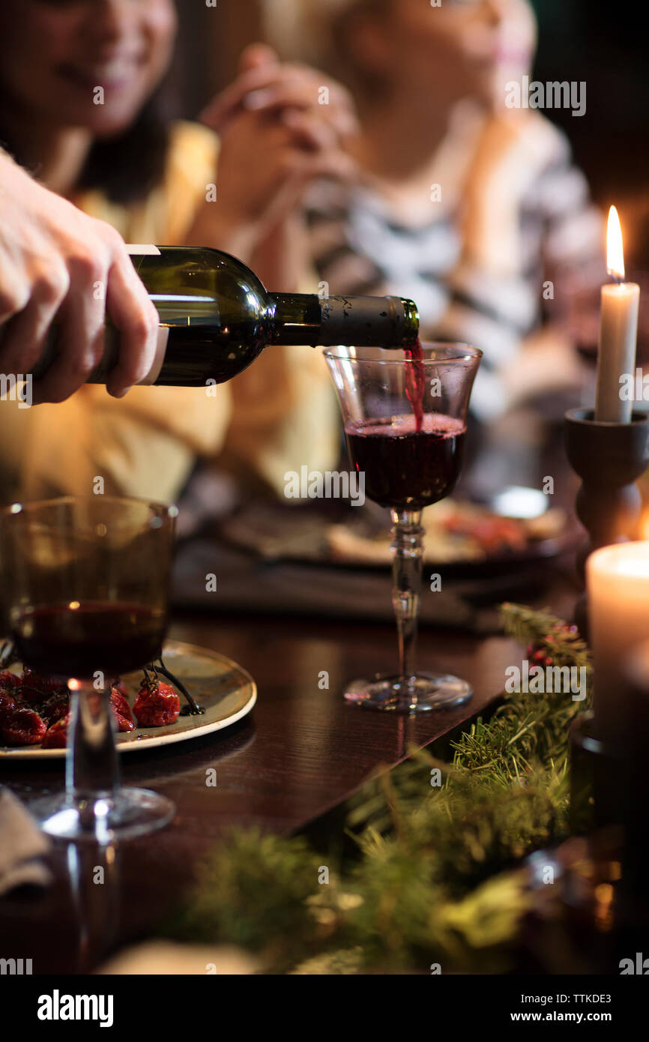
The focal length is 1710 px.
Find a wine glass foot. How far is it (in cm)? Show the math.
Location: (103, 815)
Edges: (37, 818), (175, 812)
Apparent span = sqrt((175 - 37)^2 + (818 - 812)^2) = 138 px
True span: about 6.2 cm
Distance = focal length * true span / apparent span = 1710 * 6.2 / 138 = 76.8 cm
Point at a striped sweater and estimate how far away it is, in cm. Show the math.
Location: (470, 253)
Edges: (314, 259), (601, 243)
Apparent span = sqrt((601 - 314)^2 + (259 - 243)^2) = 287 px
True span: about 35.9 cm
Distance = focal length * true span / apparent span = 1710 * 35.9 / 287 = 213.9 cm
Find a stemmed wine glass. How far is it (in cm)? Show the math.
Location: (405, 481)
Edges: (402, 353), (408, 710)
Apparent span = sqrt((408 - 402)^2 + (710 - 353)^2) = 357 px
True span: about 19.4 cm
Distance = focal length * true span / apparent span = 1710 * 19.4 / 357 = 92.9 cm
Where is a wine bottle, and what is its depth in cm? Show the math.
Location: (240, 318)
Edges: (52, 339), (418, 318)
Apparent span = sqrt((418 - 52)^2 + (339 - 318)^2) = 367 px
True span: about 19.5 cm
Distance = focal length * true span / apparent span = 1710 * 19.5 / 367 = 90.9 cm
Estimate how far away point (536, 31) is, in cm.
213.9
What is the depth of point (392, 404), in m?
0.93
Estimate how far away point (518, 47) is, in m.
2.12
